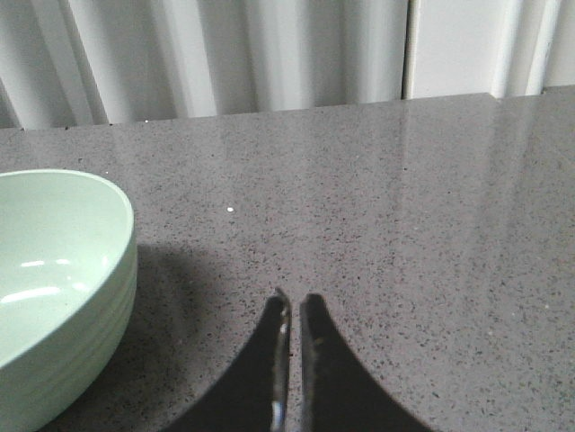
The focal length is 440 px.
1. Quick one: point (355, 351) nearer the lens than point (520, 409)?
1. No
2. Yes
1
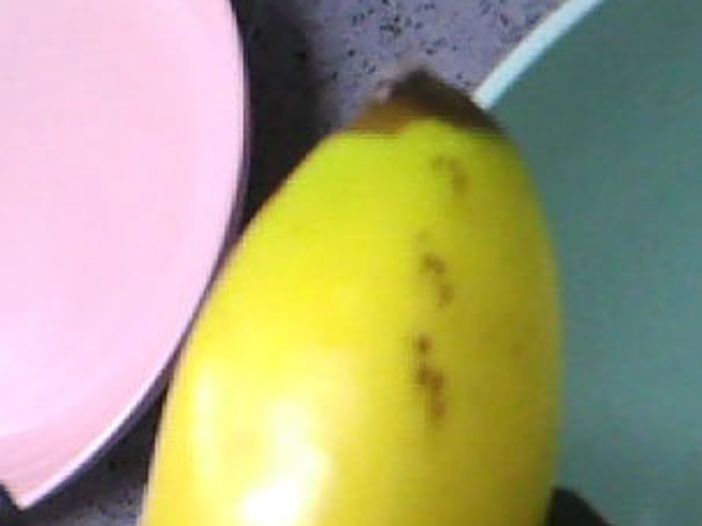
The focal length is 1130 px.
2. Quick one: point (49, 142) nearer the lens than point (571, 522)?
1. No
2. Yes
1
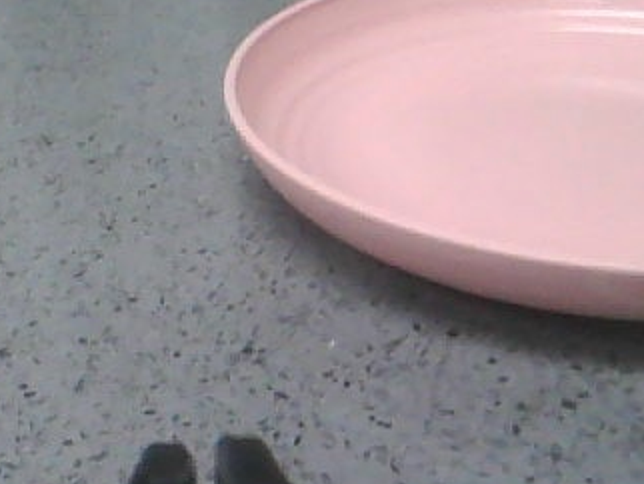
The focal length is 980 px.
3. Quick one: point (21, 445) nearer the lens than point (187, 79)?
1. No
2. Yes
2
